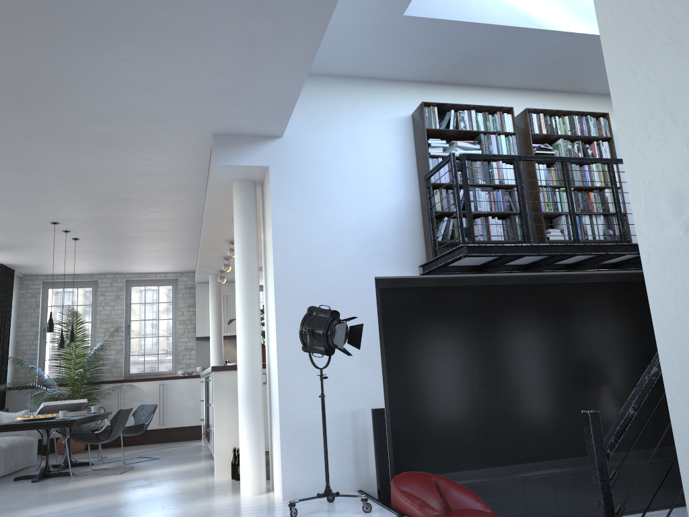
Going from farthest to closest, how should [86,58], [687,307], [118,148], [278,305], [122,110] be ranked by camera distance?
[118,148], [278,305], [122,110], [86,58], [687,307]

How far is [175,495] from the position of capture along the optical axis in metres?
5.64

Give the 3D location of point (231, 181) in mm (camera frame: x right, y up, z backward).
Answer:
(-1159, 543, -6097)

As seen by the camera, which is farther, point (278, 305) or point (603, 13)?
point (278, 305)

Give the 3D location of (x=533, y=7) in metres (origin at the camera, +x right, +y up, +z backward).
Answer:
(1.78, 2.13, -5.59)

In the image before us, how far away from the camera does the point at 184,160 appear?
6279mm

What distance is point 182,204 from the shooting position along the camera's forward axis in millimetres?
7808

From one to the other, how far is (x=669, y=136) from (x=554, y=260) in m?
4.84

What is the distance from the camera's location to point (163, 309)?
12.3 meters

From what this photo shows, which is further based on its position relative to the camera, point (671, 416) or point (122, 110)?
point (122, 110)

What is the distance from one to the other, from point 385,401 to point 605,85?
14.2ft

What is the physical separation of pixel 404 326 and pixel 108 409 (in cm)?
745

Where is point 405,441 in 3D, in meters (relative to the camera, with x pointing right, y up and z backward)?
(0.57, -1.93, -5.55)

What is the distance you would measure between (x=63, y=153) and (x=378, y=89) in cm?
323

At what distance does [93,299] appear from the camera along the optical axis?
11.9 meters

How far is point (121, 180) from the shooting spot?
673 centimetres

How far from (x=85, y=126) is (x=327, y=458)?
354cm

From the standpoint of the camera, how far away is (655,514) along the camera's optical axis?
229 inches

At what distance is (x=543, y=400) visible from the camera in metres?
6.01

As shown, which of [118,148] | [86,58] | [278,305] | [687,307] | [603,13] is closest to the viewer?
[687,307]

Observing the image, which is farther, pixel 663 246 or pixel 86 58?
pixel 86 58

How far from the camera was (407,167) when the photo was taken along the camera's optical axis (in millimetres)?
6116

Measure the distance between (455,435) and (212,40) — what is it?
13.5ft
